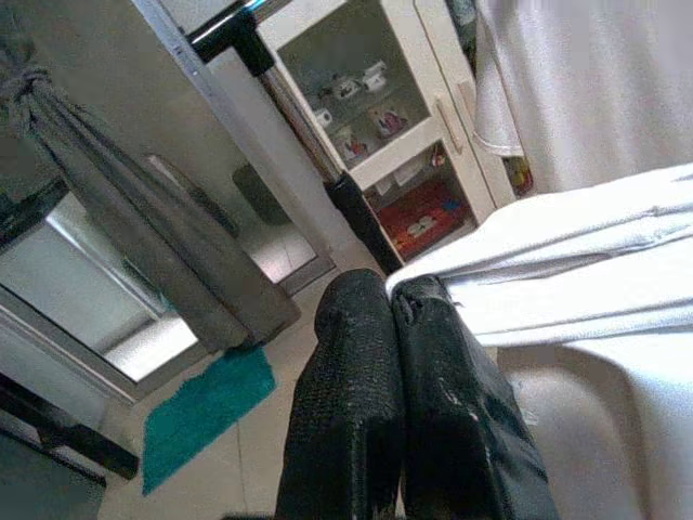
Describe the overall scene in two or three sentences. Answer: The tilted view shows an indoor room with a light tiled floor, seen past two black gripper fingers that are close to some white fabric. A glass door with a grey curtain and a teal mat in front of it are on the left. A pale cabinet with glass panels, holding cups and other small items, stands at the top.
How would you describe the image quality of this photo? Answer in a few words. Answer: Grainy, with overexposed bright areas
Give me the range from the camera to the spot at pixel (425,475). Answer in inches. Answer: 2.4
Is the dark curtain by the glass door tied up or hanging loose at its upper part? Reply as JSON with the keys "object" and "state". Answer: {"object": "curtain", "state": "tied up"}
